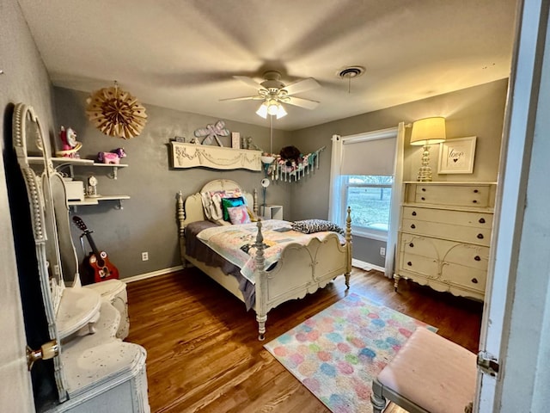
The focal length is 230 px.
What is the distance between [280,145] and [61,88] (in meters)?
3.25

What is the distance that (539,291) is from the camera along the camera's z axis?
41 centimetres

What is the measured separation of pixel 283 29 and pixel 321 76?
2.61ft

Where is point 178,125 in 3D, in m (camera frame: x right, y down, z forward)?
(-1.41, -1.18, 3.35)

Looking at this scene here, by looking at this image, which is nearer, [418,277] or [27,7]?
[27,7]

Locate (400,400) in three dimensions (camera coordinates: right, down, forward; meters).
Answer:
(0.55, 0.84, 1.00)

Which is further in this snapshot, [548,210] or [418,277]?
[418,277]

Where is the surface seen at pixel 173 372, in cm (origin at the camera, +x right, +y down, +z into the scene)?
(-74, 121, 168)

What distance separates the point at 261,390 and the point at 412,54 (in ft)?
9.02

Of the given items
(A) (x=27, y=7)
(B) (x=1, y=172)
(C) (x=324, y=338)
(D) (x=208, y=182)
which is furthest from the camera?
(D) (x=208, y=182)

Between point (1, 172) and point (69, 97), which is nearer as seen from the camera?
point (1, 172)

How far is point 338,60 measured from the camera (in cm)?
196

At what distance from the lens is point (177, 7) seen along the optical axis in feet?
4.49

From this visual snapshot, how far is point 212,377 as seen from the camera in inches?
64.4

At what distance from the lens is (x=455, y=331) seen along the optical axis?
83.9 inches

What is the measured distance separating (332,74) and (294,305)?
2.42 metres

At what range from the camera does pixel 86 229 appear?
2561mm

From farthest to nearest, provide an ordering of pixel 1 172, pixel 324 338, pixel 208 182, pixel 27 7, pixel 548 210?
pixel 208 182 > pixel 324 338 > pixel 27 7 > pixel 1 172 > pixel 548 210

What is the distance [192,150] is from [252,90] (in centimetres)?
133

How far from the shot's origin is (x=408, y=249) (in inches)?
109

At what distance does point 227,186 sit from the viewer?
3863mm

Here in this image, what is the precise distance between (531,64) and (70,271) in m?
2.18

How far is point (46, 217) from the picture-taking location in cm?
119
